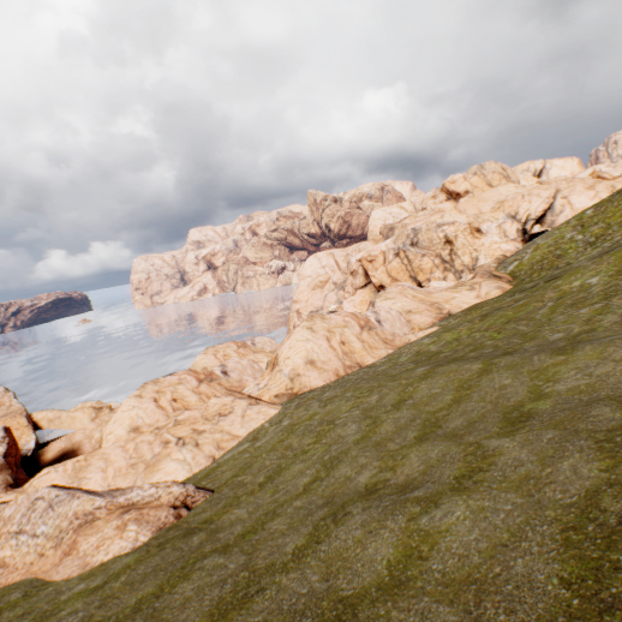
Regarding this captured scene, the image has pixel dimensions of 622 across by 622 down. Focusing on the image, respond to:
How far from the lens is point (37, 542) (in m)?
16.4

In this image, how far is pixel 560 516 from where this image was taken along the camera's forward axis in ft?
22.1

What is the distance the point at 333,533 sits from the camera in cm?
982

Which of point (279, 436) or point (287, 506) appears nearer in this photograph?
point (287, 506)

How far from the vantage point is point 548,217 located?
6696cm

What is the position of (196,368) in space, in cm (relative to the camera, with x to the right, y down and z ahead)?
(-1676, 831, 5653)

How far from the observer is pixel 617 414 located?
955 centimetres

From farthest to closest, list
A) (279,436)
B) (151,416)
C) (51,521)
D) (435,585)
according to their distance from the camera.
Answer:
(151,416) → (279,436) → (51,521) → (435,585)

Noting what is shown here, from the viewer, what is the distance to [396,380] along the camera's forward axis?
2138cm

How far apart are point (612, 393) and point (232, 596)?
459 inches

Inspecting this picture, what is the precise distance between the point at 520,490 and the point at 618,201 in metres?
60.8

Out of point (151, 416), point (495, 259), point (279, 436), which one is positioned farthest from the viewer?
point (495, 259)

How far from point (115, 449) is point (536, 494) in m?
24.7

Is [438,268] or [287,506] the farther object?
[438,268]

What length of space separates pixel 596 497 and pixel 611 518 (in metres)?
0.68

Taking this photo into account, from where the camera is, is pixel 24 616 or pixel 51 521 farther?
pixel 51 521

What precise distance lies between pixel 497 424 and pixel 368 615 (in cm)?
755

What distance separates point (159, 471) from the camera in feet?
74.9

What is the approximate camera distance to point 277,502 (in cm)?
1398

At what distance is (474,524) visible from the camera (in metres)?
7.63

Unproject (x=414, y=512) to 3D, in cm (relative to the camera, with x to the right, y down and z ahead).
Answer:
(236, 457, 890)

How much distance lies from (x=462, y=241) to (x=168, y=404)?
5752 centimetres

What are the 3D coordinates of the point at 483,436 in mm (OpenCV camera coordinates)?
(5119, 3721, 11534)
